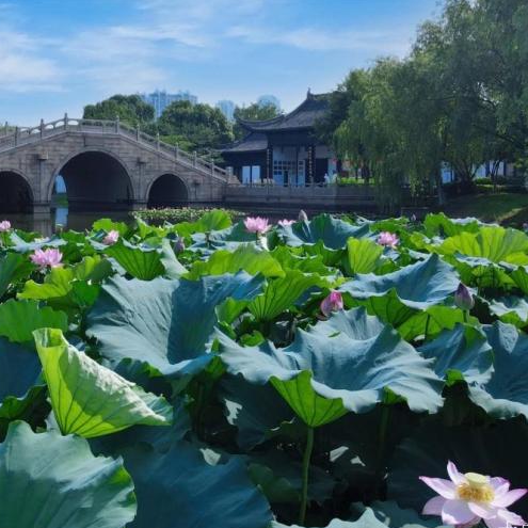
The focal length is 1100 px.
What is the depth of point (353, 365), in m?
2.40
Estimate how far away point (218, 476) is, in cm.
236.0
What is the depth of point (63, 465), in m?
2.35
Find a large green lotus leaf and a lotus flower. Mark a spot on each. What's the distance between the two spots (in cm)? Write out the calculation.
Large green lotus leaf: at (339, 368), depth ≈ 239.7 cm
Lotus flower: at (475, 502), depth ≈ 234.2 cm
Difference across the image ≈ 39.7 cm
Depth difference = 239.7 - 234.2 = 5.5 cm
Total distance = sqrt(difference across the image^2 + depth difference^2) = sqrt(39.7^2 + 5.5^2) = 40.1 cm
